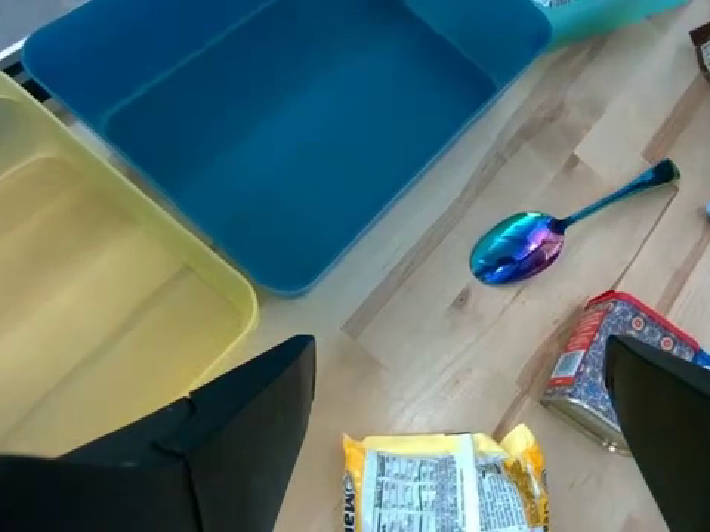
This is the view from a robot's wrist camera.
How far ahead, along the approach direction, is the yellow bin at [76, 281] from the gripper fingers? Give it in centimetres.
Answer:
15.2 centimetres.
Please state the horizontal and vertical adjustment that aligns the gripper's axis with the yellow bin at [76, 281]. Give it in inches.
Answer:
Left: 8.0 inches, then down: 1.6 inches.
